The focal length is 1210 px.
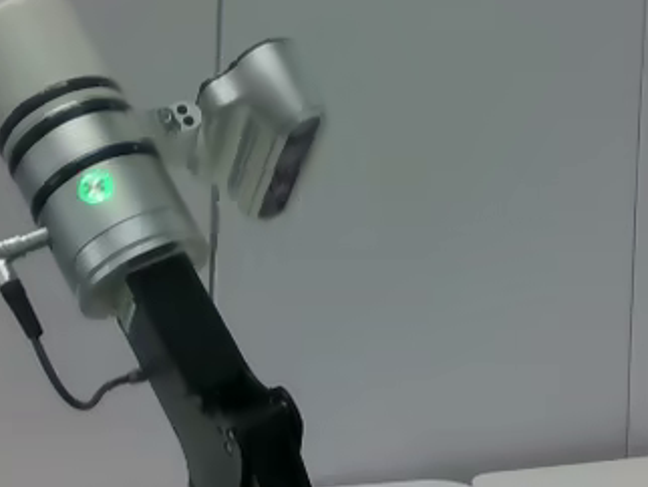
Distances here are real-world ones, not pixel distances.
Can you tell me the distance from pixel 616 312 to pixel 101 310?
2.159 ft

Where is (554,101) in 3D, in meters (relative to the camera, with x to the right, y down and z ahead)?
(0.194, -0.119, 1.022)

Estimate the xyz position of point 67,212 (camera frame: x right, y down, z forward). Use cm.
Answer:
(-10.7, -1.3, 50.9)

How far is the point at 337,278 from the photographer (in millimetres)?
947

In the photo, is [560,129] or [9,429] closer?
[9,429]

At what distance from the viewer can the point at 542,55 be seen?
1.012 m

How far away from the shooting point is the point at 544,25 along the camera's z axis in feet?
3.315

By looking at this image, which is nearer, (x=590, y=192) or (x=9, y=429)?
(x=9, y=429)

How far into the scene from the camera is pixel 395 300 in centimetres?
97.2

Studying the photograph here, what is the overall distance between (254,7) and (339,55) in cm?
7.8

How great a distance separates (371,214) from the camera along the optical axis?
955mm

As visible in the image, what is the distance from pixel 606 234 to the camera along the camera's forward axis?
3.479 ft

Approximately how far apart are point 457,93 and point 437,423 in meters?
0.268

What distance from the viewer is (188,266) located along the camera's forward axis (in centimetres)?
51.5

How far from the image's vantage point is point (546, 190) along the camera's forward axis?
102.8cm

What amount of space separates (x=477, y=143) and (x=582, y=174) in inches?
4.33

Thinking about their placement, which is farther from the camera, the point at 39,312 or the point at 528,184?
the point at 528,184

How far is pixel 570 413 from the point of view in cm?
106.2

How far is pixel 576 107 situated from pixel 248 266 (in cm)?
32.5

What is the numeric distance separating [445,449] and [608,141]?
298 mm

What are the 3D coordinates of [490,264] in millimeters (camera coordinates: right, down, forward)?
(137, 17, 1009)
